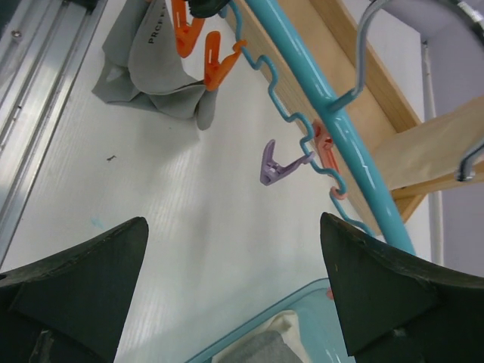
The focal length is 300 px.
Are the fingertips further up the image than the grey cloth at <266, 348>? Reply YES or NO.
YES

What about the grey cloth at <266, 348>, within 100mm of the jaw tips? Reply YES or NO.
NO

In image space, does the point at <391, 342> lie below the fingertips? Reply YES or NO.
YES

